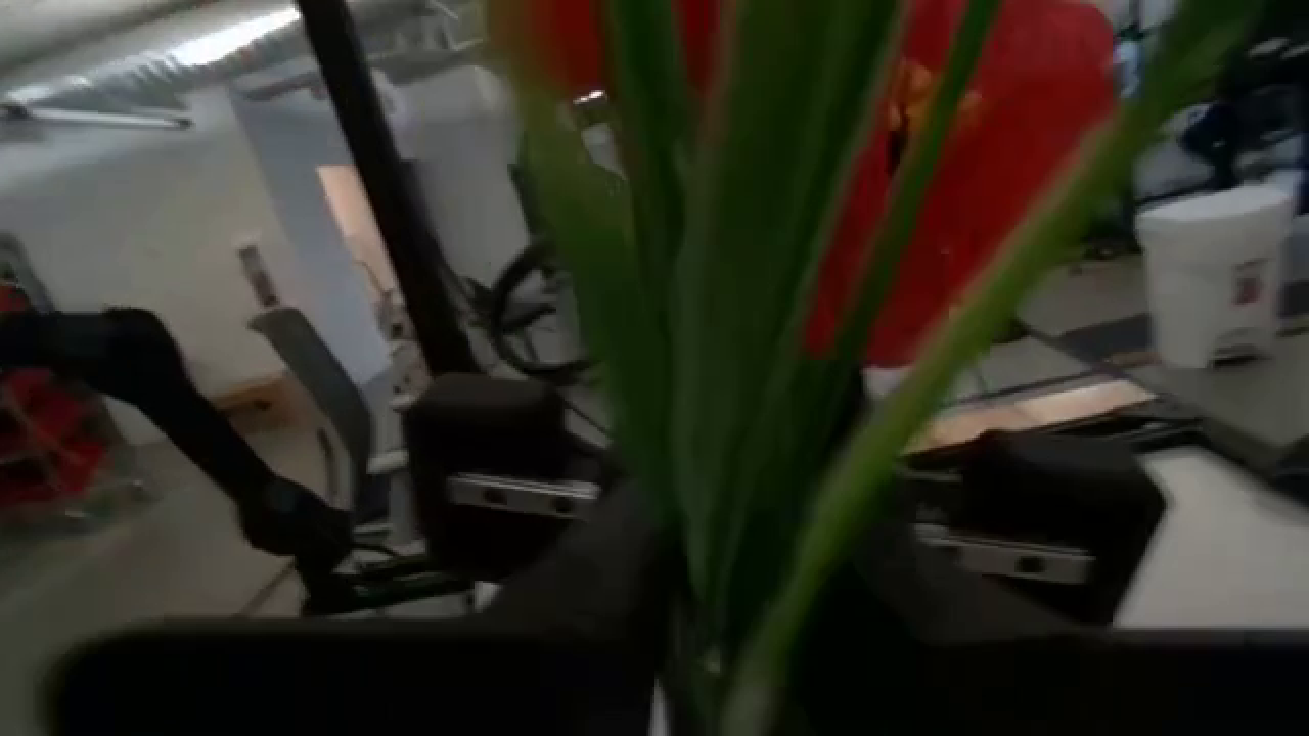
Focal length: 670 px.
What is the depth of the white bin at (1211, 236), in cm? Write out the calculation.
Real size ≈ 61.9 cm
Opposite edges: (1212, 196), (1236, 351)
Apparent size = √((1236 - 1212)² + (351 - 196)²) = 157 px
Distance = focal length × real size / apparent size = 670 × 61.9 / 157 = 264.2 cm
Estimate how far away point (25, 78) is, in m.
4.154
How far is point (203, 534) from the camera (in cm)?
341.4
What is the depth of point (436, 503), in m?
0.184
